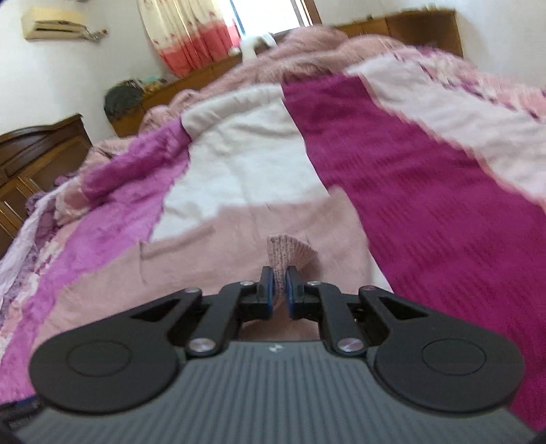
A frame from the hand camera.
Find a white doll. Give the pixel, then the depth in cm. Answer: There isn't a white doll in this view.
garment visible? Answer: yes
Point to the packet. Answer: There isn't a packet in this view.
